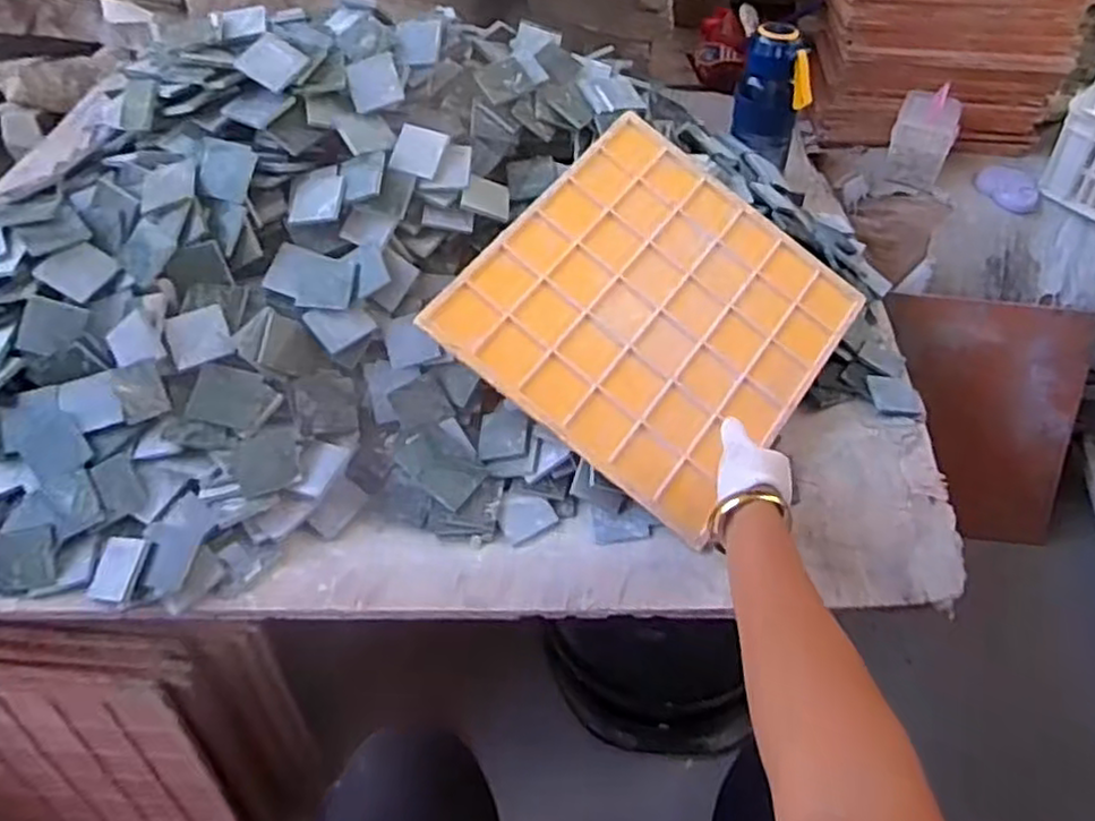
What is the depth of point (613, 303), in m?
0.759
